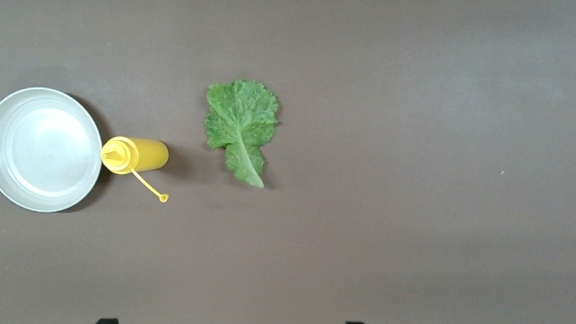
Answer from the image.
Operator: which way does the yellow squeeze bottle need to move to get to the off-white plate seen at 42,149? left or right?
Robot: Left.
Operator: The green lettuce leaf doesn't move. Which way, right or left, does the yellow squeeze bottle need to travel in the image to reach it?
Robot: Right.
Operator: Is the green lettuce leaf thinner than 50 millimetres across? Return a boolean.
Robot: False
